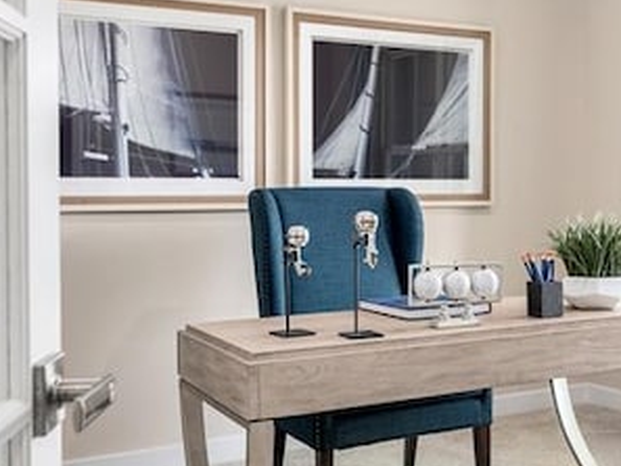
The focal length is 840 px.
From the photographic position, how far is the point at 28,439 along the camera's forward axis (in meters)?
0.90

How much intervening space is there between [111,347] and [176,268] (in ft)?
1.31

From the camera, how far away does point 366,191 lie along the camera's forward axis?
3191 mm

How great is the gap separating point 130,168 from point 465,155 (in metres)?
1.59

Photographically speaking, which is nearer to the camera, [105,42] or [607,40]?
[105,42]

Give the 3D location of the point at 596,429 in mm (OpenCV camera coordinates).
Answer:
(1344, 924, 3840)

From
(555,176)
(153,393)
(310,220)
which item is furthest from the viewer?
(555,176)

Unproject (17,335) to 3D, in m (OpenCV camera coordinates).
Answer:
(-0.28, 0.10, 0.87)

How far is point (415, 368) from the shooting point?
2.19m

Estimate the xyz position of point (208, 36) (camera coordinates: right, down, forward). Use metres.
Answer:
(-0.42, -0.83, 3.57)

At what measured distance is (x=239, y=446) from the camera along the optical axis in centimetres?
370

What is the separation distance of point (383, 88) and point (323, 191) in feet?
3.20

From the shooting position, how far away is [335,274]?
305cm

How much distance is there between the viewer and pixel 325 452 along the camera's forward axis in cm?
259

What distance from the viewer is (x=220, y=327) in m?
2.45

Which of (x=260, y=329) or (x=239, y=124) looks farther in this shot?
(x=239, y=124)

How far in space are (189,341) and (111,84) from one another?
56.5 inches

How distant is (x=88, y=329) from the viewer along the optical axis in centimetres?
347

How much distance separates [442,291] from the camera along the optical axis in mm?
2426

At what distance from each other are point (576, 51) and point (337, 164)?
1514mm

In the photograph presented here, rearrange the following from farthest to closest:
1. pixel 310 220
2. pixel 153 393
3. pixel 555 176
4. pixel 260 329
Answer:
pixel 555 176
pixel 153 393
pixel 310 220
pixel 260 329

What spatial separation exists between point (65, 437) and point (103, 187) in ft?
3.20
